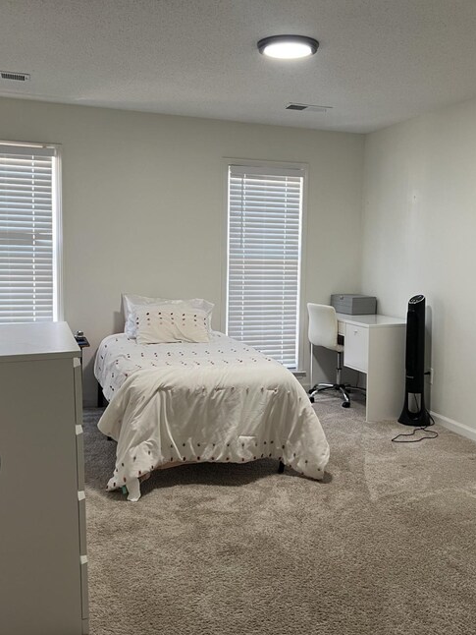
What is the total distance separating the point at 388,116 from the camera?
204 inches

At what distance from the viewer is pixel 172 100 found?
4.88m

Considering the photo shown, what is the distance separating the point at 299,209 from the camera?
5.94 m

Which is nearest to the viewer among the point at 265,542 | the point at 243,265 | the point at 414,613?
the point at 414,613

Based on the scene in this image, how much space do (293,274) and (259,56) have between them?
2659 mm

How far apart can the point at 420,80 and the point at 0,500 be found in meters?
3.57

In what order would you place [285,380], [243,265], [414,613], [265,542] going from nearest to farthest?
[414,613] < [265,542] < [285,380] < [243,265]

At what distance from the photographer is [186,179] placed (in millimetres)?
5514

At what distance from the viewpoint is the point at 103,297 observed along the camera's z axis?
17.6 ft

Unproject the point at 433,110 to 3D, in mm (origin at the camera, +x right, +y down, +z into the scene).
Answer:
(1612, -1705, 4934)

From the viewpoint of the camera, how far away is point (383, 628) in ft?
7.59

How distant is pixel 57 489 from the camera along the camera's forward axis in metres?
2.28

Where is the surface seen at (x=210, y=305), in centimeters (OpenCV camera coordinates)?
(-24, -11, 551)

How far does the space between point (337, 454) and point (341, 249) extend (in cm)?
250

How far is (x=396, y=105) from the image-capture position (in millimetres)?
4787

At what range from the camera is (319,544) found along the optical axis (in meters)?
2.97

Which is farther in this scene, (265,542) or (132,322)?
(132,322)

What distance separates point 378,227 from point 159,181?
2.13 meters

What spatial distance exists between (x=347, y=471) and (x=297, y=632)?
67.5 inches

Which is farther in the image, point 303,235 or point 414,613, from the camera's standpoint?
point 303,235

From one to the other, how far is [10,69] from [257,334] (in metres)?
3.11

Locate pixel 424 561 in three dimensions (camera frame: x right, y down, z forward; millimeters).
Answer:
(862, 1125, 2794)

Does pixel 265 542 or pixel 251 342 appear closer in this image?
pixel 265 542
